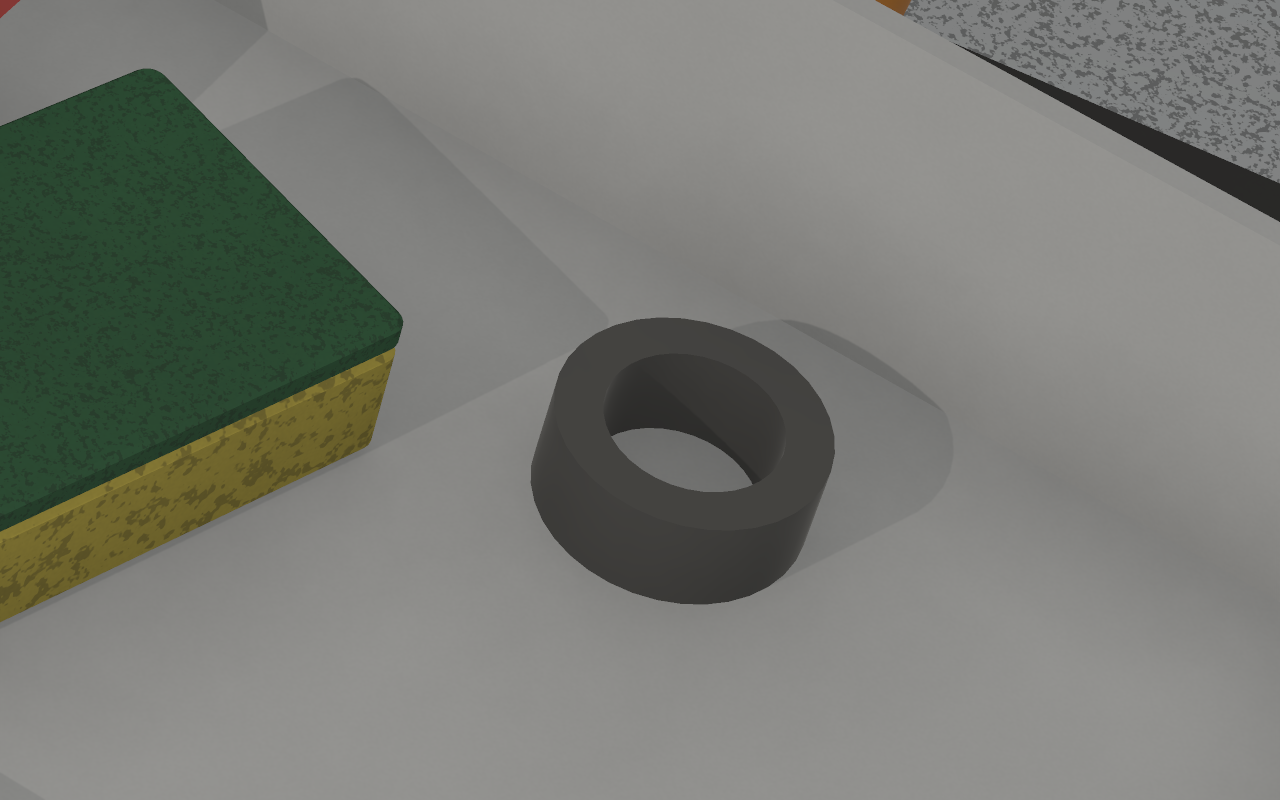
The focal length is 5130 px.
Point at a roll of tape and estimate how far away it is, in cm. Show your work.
Location: (659, 516)
Edges: (545, 418), (818, 503)
Size in pixels = sqrt((818 - 545)^2 + (503 - 418)^2) = 286 px
Physical size: about 4.8 cm
Distance from the camera = focal length * physical size / size in pixels = 5130 * 4.8 / 286 = 86.1 cm
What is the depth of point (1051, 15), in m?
2.129
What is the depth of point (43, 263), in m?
0.845
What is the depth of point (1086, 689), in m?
0.876
